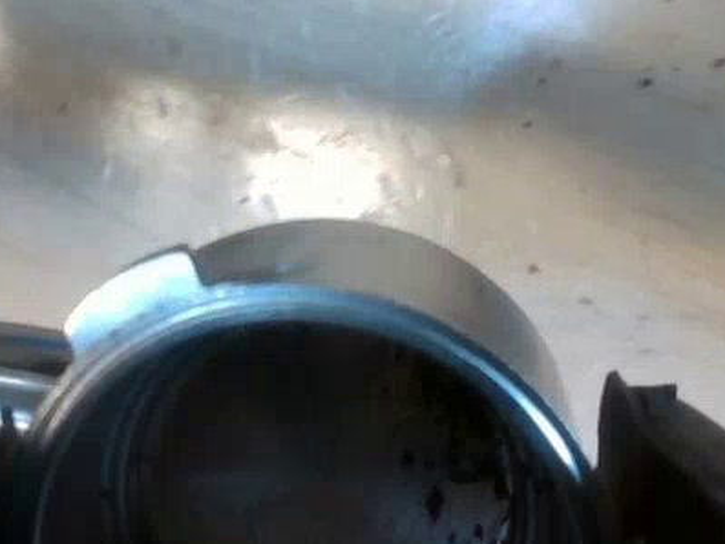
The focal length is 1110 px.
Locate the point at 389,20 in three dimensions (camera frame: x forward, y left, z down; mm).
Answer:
(241, -6, -54)

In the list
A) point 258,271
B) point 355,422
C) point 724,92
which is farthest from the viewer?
point 724,92

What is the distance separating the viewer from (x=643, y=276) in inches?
9.51

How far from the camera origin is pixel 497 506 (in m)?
0.13

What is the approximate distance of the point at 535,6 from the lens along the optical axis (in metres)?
0.23

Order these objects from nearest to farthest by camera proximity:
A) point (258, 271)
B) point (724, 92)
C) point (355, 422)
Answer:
point (258, 271)
point (355, 422)
point (724, 92)

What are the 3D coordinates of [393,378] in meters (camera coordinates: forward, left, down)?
(0.133, -0.004, 0.013)

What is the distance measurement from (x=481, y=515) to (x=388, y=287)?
0.132ft

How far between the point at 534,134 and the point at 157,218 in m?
0.09

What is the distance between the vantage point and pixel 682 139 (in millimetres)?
233

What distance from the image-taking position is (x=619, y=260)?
242 mm

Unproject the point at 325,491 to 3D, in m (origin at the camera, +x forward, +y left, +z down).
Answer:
(0.135, 0.004, 0.027)

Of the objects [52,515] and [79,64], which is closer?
[52,515]

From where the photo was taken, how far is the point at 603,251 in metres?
0.24

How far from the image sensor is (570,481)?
0.11 m

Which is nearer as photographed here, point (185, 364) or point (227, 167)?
point (185, 364)

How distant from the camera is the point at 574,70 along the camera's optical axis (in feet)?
0.77

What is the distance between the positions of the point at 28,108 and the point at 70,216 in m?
0.03

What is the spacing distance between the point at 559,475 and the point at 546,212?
0.464 feet

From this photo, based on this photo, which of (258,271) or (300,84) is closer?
(258,271)

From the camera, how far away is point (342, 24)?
0.24 meters

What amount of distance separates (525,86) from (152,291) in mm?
145

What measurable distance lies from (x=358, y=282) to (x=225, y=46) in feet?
0.52
